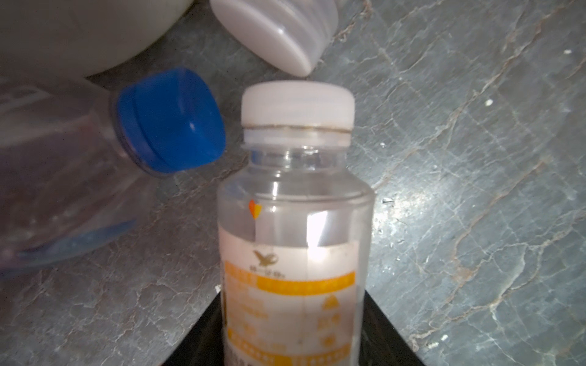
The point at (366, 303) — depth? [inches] The depth is 3.2 inches.
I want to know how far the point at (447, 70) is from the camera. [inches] That's 3.9 inches.
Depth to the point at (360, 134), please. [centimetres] 10.4 centimetres or so.
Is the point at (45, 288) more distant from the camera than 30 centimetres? nope
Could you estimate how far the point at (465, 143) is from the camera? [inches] Somewhere near 4.1 inches.
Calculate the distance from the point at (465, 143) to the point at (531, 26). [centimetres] Best guess: 5.4 centimetres.
